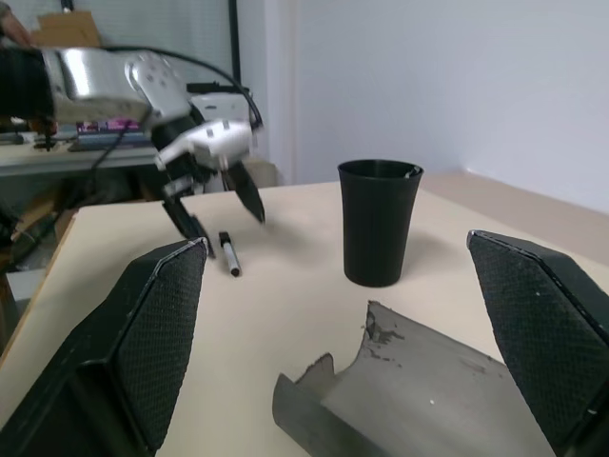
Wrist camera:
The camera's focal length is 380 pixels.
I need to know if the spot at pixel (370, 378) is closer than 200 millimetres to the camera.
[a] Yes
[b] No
b

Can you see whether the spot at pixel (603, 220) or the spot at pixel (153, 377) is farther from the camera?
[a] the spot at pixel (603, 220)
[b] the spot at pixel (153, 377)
a

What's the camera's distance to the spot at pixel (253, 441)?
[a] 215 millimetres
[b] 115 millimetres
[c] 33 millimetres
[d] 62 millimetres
a

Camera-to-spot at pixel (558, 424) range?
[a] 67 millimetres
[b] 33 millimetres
a

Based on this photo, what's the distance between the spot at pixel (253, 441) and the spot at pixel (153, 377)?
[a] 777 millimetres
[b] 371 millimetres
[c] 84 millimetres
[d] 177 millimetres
d

